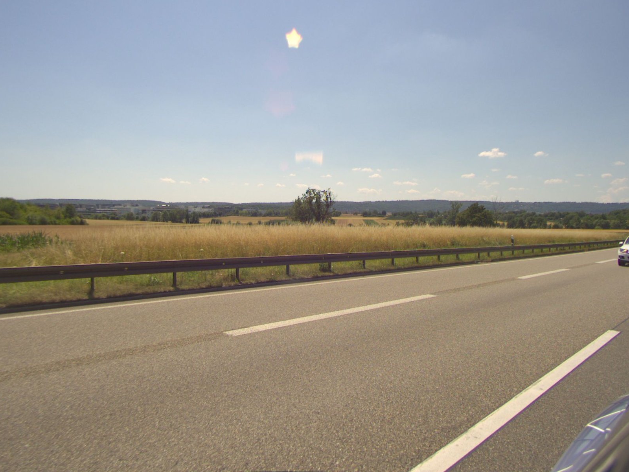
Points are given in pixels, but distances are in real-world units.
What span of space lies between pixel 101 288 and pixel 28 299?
5.12ft

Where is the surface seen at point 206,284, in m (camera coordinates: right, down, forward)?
(-2.88, 1.24, 10.18)

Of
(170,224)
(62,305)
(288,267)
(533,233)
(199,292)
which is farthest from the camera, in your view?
(533,233)

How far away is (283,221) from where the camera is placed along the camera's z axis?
1829 cm

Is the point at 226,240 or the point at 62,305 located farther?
the point at 226,240

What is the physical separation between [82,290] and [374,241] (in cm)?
1508

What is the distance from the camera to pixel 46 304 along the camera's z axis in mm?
7464

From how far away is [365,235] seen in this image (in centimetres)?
2075

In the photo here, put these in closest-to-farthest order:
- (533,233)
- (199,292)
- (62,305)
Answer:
(62,305)
(199,292)
(533,233)

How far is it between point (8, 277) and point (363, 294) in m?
7.59

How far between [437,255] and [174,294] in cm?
1637

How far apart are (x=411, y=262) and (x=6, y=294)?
14589 mm

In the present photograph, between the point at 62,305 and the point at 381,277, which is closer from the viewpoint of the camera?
the point at 62,305

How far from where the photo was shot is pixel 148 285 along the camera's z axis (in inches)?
371

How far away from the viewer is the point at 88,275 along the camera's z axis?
8236mm

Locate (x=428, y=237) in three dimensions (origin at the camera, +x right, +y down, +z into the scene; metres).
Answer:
(7.20, 0.11, 25.48)

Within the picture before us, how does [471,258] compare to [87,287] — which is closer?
[87,287]

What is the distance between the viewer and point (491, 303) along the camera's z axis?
29.0 feet

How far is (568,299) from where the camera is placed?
956 cm

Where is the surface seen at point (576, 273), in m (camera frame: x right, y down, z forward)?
(9.88, 1.37, 15.57)

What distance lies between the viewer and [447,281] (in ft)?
41.9

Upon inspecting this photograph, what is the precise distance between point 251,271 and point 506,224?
29.7 meters

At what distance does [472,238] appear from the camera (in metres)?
29.1
